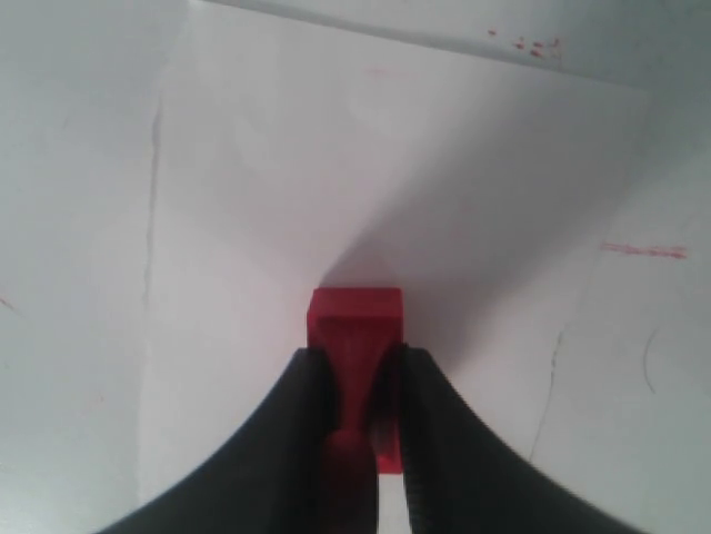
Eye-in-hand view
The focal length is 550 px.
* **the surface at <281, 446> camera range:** 3.0 inches
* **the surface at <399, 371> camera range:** 4.1 inches
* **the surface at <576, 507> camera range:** 2.5 inches
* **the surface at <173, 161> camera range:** 5.0 inches
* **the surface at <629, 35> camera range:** 4.4 inches
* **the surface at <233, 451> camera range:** 2.9 inches
